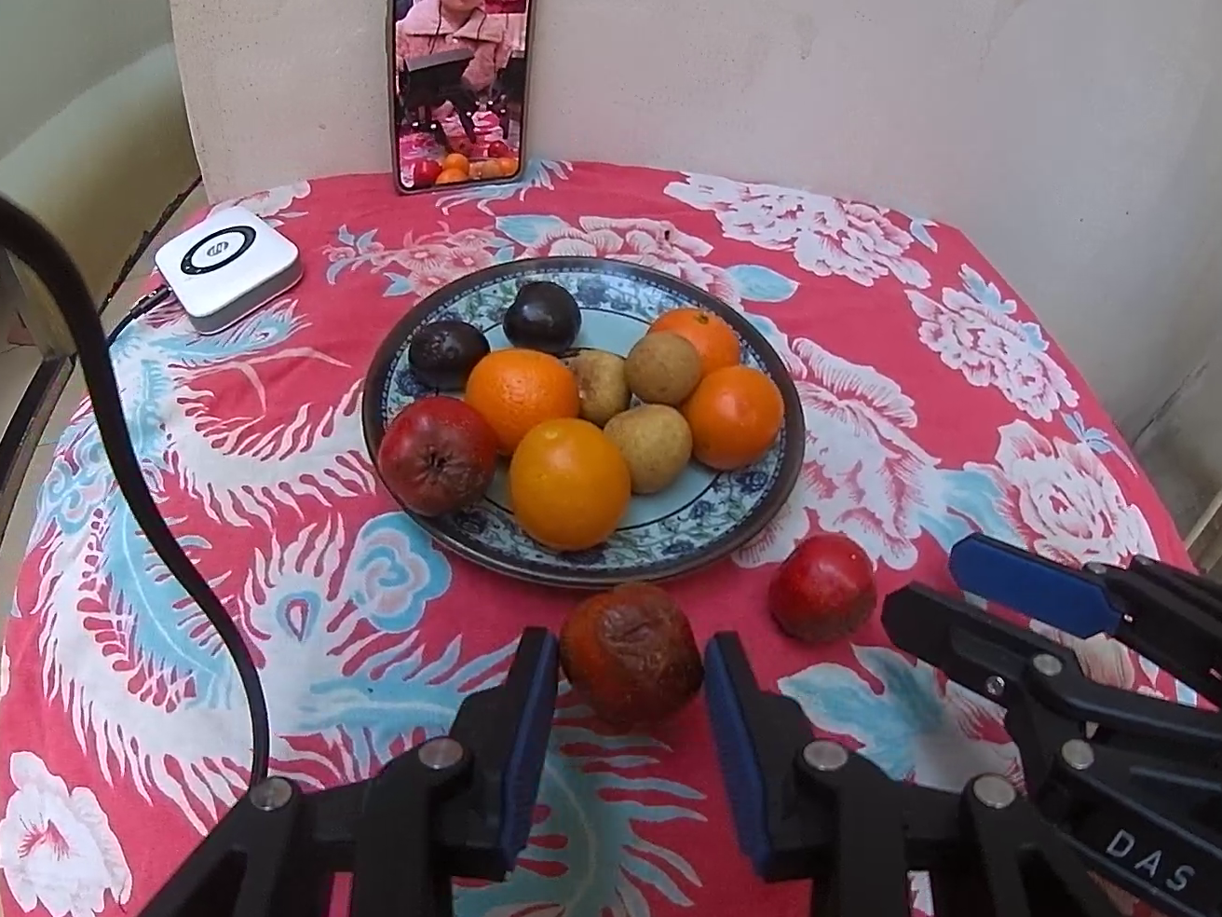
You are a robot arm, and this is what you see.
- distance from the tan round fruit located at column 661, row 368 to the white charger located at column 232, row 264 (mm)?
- Just about 207 millimeters.
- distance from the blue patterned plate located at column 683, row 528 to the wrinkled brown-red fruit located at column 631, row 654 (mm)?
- Just about 65 millimeters.
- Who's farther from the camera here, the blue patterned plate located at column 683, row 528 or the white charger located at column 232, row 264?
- That would be the white charger.
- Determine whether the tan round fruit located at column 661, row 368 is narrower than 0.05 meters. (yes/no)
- Yes.
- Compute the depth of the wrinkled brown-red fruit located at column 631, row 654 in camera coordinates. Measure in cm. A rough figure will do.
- That's 11 centimeters.
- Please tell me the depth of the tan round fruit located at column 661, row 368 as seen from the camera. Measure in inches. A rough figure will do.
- Roughly 7 inches.
